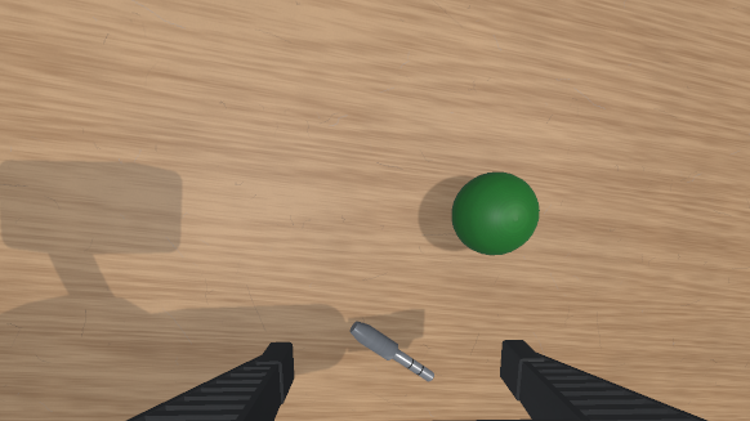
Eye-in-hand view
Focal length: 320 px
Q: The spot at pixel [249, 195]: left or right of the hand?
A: left
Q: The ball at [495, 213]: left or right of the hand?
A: right
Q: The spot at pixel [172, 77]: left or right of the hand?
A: left
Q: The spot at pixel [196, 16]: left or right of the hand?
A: left
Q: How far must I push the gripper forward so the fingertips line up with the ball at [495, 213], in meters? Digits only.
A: 0.013
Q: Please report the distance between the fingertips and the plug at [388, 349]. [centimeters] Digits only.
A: 4.1
